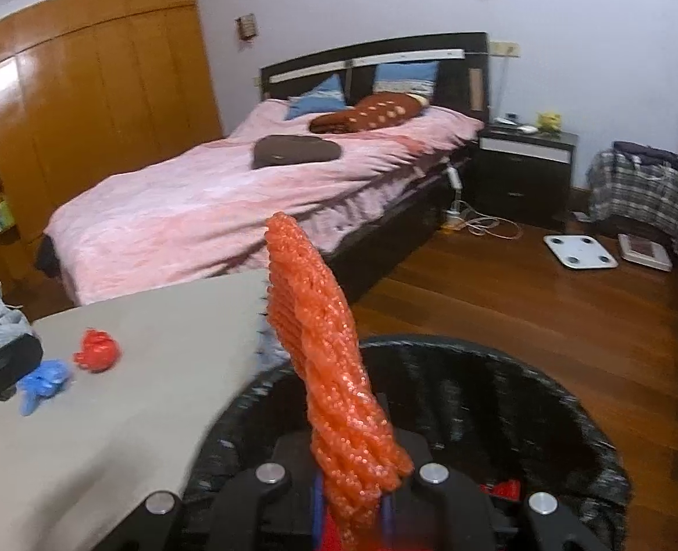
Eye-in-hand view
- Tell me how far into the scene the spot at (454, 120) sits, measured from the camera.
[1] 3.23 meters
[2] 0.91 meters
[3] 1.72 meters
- 3
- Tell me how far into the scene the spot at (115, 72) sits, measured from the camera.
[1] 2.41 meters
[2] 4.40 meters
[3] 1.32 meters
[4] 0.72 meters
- 1
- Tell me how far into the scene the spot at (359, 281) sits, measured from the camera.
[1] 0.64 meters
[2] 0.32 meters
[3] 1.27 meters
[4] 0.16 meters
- 3
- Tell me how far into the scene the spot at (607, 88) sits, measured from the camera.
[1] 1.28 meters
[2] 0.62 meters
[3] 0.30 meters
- 1
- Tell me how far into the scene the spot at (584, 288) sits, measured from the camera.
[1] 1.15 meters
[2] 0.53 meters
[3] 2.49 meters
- 1
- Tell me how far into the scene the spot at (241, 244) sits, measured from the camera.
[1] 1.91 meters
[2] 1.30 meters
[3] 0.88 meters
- 3
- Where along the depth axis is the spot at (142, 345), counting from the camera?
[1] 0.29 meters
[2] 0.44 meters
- 2
